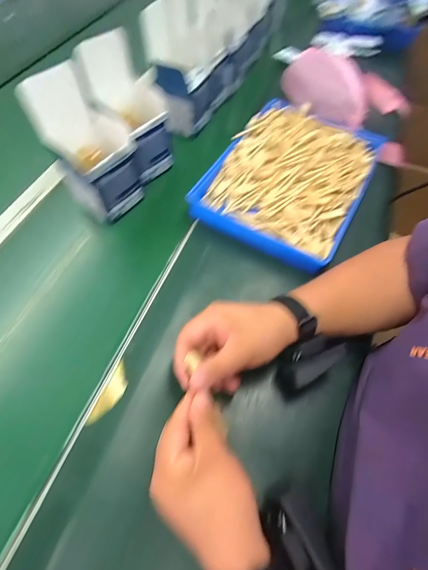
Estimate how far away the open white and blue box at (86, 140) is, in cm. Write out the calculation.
Edges: (44, 70), (129, 211)
Real span ~ 23.5 cm
Span in pixels = sqrt((129 - 44)**2 + (211 - 70)**2) = 165 px
Focal length ~ 290 px
Distance = focal length * real span / span in pixels = 290 * 23.5 / 165 = 41.3 cm
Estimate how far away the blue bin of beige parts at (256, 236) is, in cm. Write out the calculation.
Edges: (192, 186), (335, 253)
Real span ~ 26.5 cm
Span in pixels = sqrt((335 - 192)**2 + (253 - 186)**2) = 158 px
Distance = focal length * real span / span in pixels = 290 * 26.5 / 158 = 48.6 cm
